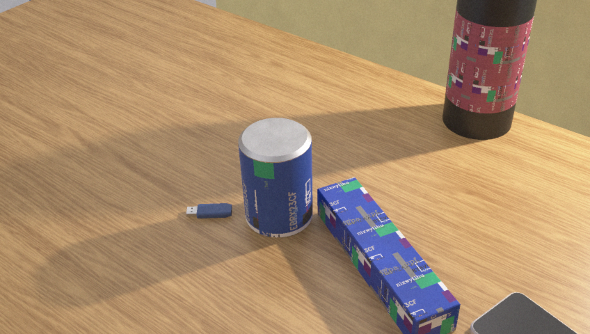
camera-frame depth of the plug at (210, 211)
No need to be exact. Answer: ~75 centimetres
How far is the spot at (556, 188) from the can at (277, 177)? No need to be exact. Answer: ~33 centimetres
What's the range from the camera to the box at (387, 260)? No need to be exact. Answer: ~65 centimetres
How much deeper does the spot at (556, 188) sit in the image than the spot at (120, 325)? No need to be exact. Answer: ~14 centimetres
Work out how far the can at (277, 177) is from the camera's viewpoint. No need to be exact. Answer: ~67 centimetres
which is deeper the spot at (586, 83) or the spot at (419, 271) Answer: the spot at (586, 83)
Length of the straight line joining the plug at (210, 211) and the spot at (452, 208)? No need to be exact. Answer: ~27 centimetres
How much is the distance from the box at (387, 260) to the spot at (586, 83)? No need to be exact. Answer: ~67 centimetres
